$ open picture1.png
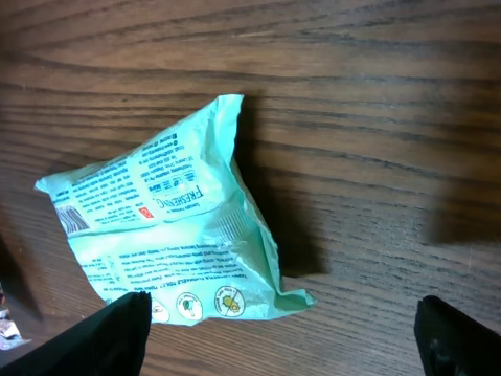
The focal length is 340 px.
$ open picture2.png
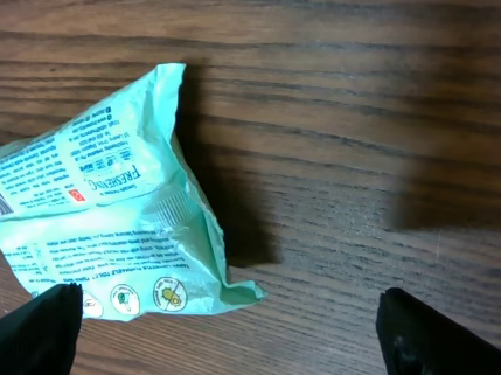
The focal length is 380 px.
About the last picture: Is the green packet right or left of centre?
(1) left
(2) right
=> 1
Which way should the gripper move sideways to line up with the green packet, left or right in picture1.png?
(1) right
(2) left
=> 2
